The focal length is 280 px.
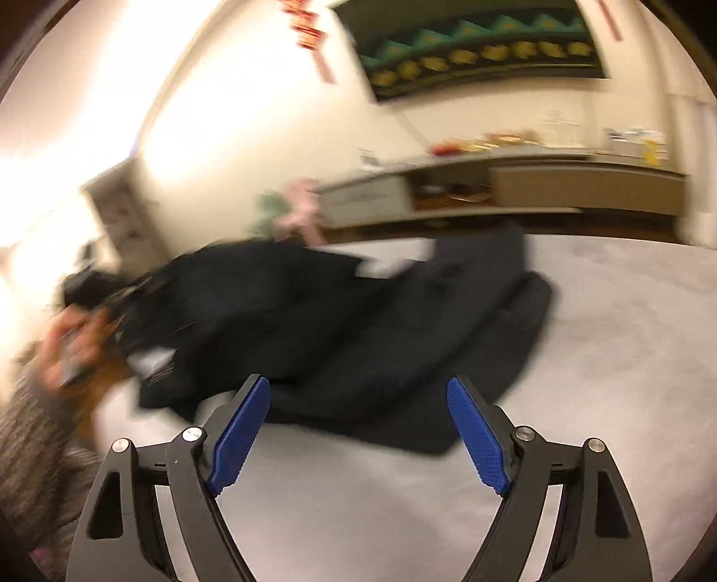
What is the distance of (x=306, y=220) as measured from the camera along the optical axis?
210.3 cm

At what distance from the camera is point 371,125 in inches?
65.81

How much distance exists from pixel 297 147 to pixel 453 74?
4.516ft

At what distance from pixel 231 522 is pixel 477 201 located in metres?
1.685

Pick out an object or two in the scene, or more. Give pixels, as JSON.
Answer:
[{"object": "grey table", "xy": [605, 358]}, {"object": "long low cabinet", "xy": [493, 188]}, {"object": "black garment", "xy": [368, 323]}]

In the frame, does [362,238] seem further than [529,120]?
Yes

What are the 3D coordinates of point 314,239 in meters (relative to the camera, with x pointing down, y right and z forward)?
(-0.494, -0.332, 2.145)

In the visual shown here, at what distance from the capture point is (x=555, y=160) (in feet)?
3.427

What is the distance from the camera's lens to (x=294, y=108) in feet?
5.806

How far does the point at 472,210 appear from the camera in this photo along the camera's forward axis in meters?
1.432

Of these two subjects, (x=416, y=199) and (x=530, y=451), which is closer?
(x=530, y=451)

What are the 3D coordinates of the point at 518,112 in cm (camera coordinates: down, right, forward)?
(-117.5, 99.8, 119.5)

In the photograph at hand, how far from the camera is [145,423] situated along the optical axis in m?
0.380

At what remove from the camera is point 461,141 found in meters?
1.494

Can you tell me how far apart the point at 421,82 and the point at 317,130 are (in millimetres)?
909

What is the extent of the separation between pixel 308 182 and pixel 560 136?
1.966 metres

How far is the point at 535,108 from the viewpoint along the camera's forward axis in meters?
1.120

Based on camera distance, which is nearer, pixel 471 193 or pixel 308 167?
pixel 471 193
